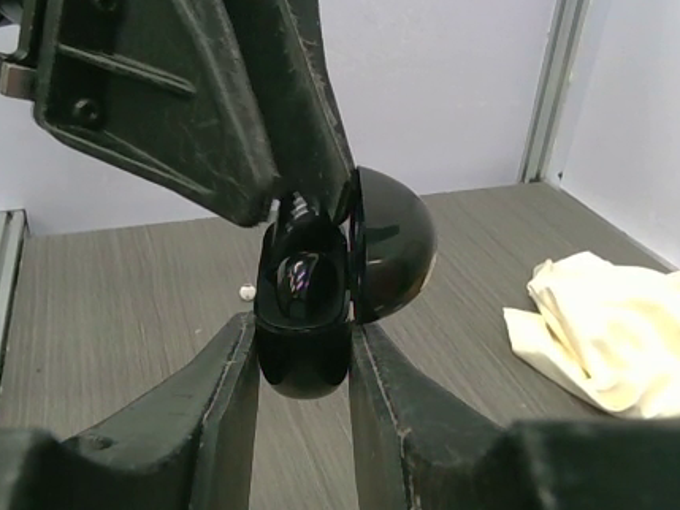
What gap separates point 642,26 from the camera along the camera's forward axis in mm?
762

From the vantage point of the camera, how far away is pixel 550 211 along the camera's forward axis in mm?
835

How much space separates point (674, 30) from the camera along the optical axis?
0.72 metres

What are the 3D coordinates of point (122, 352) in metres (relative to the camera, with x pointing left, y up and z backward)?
(0.193, -0.086, -0.543)

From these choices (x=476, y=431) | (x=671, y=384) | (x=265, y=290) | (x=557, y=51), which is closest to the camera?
(x=476, y=431)

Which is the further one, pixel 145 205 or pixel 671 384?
pixel 145 205

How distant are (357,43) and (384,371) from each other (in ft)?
2.39

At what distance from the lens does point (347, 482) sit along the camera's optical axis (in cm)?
44.1

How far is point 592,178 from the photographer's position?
2.852 ft

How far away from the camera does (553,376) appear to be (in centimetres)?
54.2

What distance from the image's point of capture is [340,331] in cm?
12.7

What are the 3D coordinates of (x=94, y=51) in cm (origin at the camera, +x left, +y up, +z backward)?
(6.5, 5.4, -16.1)

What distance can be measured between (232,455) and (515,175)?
92.9 centimetres

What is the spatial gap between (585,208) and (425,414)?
827mm

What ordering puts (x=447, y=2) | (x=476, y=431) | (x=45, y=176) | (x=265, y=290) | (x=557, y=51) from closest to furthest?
(x=476, y=431), (x=265, y=290), (x=45, y=176), (x=447, y=2), (x=557, y=51)

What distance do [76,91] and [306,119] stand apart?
0.207 ft

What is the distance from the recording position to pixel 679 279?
574 millimetres

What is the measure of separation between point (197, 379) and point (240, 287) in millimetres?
545

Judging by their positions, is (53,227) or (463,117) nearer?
(53,227)

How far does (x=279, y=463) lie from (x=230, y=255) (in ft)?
0.97

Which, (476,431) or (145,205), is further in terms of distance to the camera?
(145,205)

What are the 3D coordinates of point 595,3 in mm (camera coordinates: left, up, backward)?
(-332, 327, -819)

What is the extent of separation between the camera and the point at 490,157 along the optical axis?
933 millimetres
